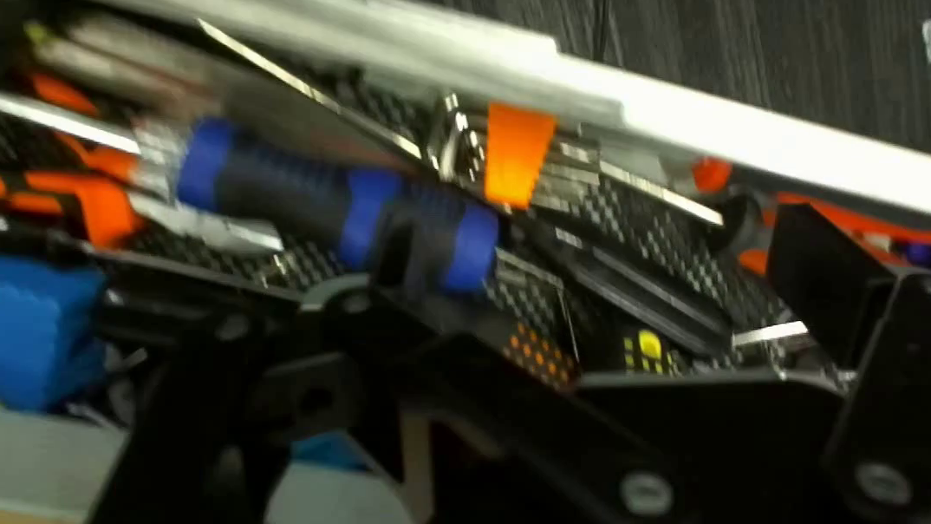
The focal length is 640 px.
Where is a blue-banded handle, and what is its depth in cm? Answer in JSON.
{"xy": [352, 208], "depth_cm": 23.7}
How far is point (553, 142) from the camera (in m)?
0.26
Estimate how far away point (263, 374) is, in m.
0.10
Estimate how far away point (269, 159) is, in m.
0.24
